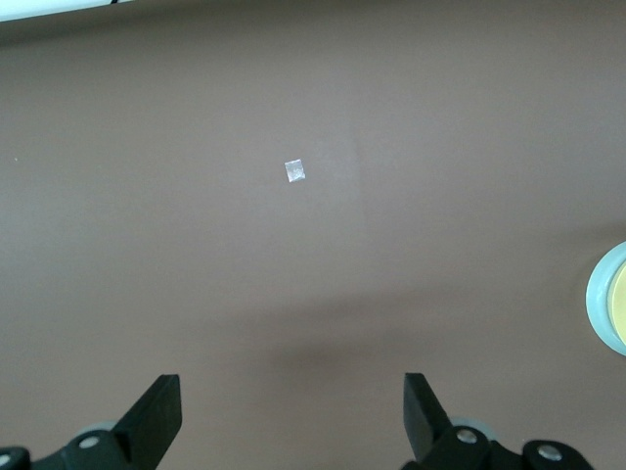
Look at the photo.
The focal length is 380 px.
Prompt: From the camera, how far is the surface at column 308, row 110?
Response: The distance between the lens and the surface at column 308, row 110 is 55.4 cm.

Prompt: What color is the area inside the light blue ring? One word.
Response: Yellow

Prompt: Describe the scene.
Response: A plain brownish-grey surface fills most of the view, with a small whitish square on it. A round object with a light blue rim and a pale yellow middle is partly visible at the right edge. Two black gripper fingers with metal screws reach in from the bottom corners.

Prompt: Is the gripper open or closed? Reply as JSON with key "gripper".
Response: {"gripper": "open"}

Prompt: distance from camera to the spot at column 599, row 304?
Response: In camera coordinates, the spot at column 599, row 304 has a depth of 54.0 cm.

Prompt: How far back from the lens is the surface at column 483, row 94?
Response: Measured from the camera, the surface at column 483, row 94 is 54.4 cm away.

Prompt: How far is the surface at column 104, row 420 from where the picture was taken?
Response: The surface at column 104, row 420 sits 57.9 cm from the camera.

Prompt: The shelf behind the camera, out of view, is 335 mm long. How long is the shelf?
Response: The shelf is 335 mm long.

